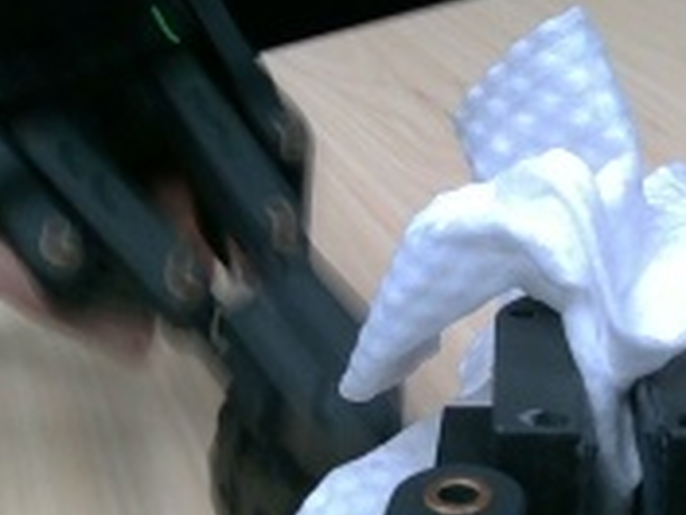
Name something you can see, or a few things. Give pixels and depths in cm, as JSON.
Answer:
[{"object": "white wet wipe", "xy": [594, 243], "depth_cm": 8.7}]

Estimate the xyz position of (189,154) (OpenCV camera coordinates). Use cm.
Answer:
(-3.2, -2.2, 19.6)

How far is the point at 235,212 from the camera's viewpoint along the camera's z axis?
186 mm

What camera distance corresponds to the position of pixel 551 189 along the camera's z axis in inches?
3.50

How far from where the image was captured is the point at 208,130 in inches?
7.50

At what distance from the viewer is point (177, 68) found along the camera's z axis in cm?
19.4

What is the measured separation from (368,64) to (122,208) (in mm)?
380

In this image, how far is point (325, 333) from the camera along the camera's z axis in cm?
16.3

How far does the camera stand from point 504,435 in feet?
0.233

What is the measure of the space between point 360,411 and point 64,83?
0.090m

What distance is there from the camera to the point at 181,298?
0.553 feet

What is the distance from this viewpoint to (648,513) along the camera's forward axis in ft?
0.235

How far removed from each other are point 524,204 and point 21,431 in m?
0.268

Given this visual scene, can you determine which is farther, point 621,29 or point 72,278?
point 621,29

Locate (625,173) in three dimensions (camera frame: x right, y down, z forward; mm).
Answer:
(32, -10, 93)

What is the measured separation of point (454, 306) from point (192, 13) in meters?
0.128

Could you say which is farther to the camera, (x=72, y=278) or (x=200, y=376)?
(x=200, y=376)

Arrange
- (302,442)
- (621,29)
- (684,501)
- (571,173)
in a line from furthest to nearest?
1. (621,29)
2. (302,442)
3. (571,173)
4. (684,501)
